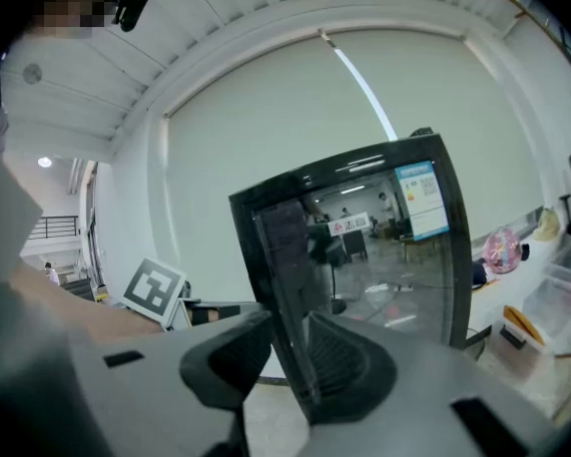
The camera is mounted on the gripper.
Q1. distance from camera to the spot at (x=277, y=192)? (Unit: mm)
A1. Its depth is about 231 mm.

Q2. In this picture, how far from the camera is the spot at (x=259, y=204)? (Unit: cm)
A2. About 24.1 cm from the camera.

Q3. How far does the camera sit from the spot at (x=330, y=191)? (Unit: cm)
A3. Looks like 21.3 cm.

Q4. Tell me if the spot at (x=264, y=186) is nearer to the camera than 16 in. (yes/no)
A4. yes

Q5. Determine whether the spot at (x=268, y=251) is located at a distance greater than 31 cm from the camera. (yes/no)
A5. no

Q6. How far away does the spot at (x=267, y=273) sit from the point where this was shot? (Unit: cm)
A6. Roughly 22.6 cm.

